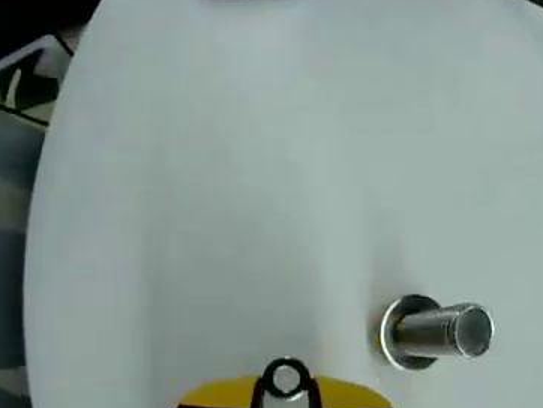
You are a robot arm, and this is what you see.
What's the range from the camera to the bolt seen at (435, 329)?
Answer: about 92 mm
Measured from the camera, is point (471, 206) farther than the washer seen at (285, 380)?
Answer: yep
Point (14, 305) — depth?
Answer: about 152 mm
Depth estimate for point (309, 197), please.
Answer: about 171 mm
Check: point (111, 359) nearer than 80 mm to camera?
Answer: nope
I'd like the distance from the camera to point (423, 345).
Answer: about 99 mm
